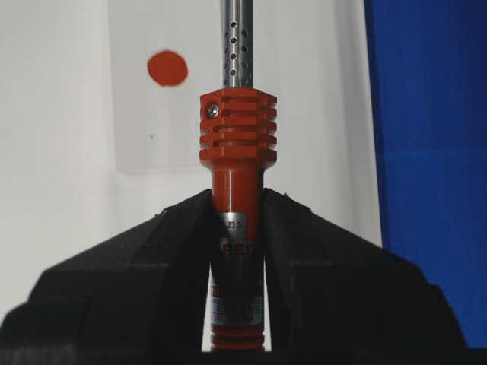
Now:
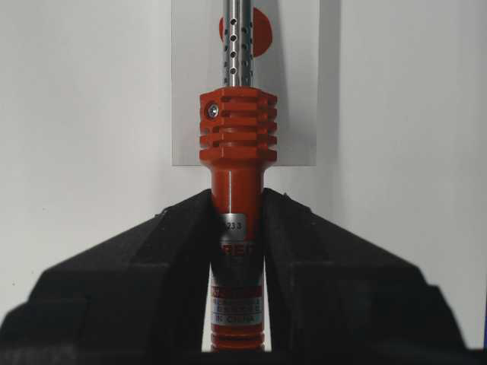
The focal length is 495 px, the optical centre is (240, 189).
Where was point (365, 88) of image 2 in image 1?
hidden
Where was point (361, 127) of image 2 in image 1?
hidden
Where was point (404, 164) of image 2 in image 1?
[304, 165]
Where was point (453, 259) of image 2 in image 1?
hidden
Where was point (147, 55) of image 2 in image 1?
[95, 91]
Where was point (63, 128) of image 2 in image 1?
[31, 149]
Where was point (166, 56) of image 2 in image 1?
[110, 91]
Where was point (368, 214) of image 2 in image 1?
hidden
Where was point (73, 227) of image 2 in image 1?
[40, 228]
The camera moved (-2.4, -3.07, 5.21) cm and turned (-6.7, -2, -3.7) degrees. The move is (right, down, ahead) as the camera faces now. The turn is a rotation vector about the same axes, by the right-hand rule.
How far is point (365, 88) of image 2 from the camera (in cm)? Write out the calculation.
In image 1: hidden, so can't triangulate
Estimated depth ≈ 20.4 cm
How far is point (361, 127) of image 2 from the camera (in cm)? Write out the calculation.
In image 1: hidden, so can't triangulate
Estimated depth ≈ 20.6 cm
